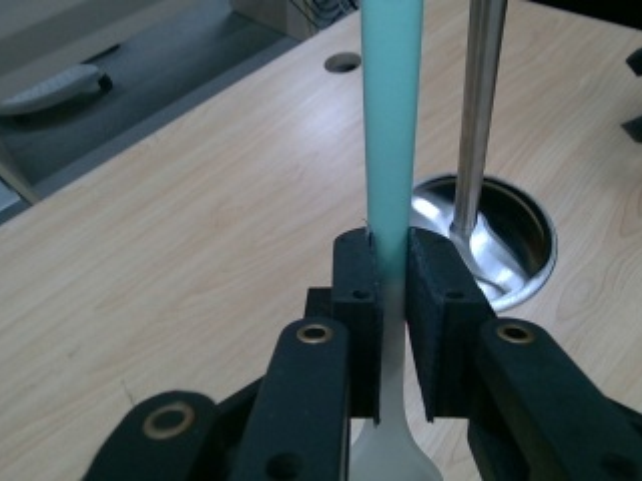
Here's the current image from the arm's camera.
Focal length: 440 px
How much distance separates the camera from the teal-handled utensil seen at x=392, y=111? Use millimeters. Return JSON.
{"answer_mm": 81}

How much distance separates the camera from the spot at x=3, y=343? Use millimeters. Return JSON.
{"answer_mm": 383}

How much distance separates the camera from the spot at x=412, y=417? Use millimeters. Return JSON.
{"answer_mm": 284}

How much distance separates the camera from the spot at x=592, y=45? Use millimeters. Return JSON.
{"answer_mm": 485}

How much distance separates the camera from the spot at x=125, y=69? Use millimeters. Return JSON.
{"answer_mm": 1911}

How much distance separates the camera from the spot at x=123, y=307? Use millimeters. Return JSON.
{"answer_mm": 382}

